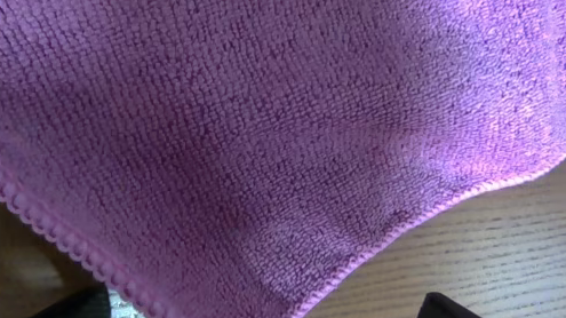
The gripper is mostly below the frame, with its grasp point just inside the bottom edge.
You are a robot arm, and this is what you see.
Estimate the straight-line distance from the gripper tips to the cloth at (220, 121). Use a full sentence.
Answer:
The cloth at (220, 121) is located 0.049 m from the end effector's fingertips.
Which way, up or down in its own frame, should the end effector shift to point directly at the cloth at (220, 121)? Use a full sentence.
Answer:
For pointing at the cloth at (220, 121), the required vertical shift in gripper coordinates is up.
